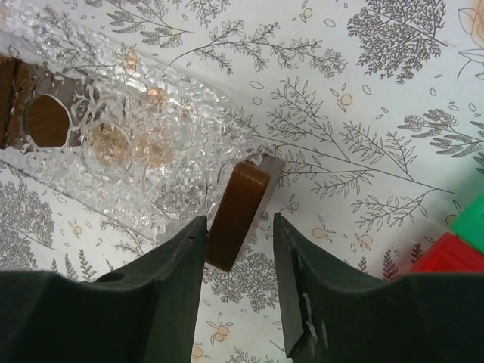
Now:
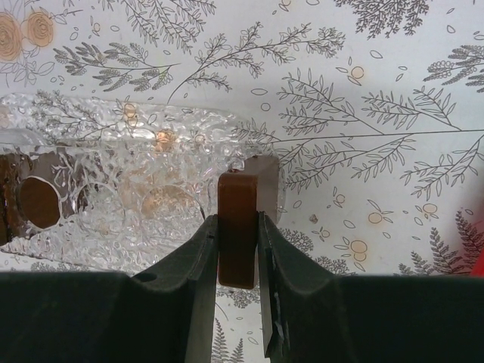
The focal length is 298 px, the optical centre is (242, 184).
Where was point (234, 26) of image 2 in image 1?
[254, 17]
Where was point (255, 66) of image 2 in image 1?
[260, 61]
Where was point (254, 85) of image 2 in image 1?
[254, 77]
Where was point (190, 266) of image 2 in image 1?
on the gripper
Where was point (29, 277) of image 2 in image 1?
on the gripper
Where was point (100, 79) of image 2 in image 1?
[113, 18]
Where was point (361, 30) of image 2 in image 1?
[361, 64]
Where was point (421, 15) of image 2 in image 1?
[414, 70]
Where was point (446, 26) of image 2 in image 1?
[430, 87]
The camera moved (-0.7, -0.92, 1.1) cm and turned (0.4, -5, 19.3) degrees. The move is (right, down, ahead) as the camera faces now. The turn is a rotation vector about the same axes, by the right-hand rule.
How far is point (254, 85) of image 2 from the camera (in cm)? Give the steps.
Same point in image 1: (254, 77)
Lens distortion: small
Without the rotation = (254, 77) rotated by (-0.4, 5, -19.3) degrees = (244, 77)
Parallax in x = 244 - 254 = -10 px
Pixels from centre = 244 - 242 = 2 px
Depth = (focal length * move right - pixels from centre * move ahead) / parallax = (298 * (-0.7) - 2 * 1.1) / (-10) = (-208.6 - 2.2) / (-10) = -210.8 / (-10) = 21.1 cm
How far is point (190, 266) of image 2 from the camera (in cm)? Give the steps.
Same point in image 1: it moves with the camera, so can't triangulate
Depth ≈ 8.5 cm
